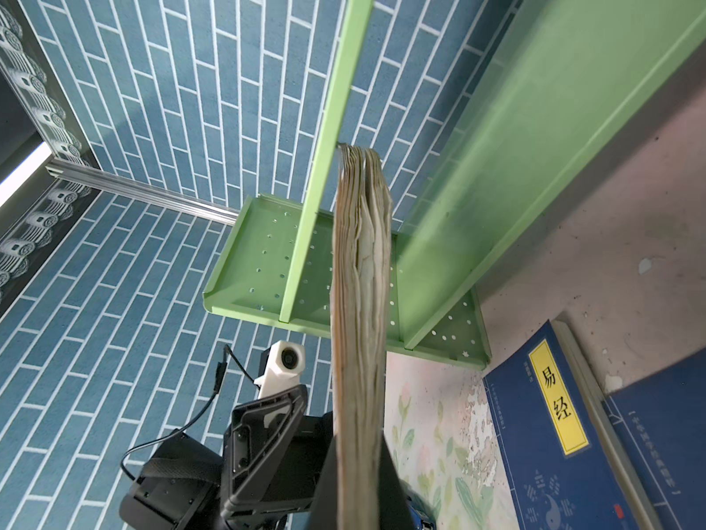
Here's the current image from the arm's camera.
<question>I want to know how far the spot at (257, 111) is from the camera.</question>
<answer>Somewhere near 64.3 centimetres.</answer>
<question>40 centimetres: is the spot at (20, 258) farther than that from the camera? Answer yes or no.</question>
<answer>yes</answer>
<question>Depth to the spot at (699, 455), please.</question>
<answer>17.8 centimetres.</answer>
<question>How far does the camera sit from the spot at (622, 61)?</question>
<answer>It's 17.1 centimetres away.</answer>
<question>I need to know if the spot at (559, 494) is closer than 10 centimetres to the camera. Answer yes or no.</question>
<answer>no</answer>
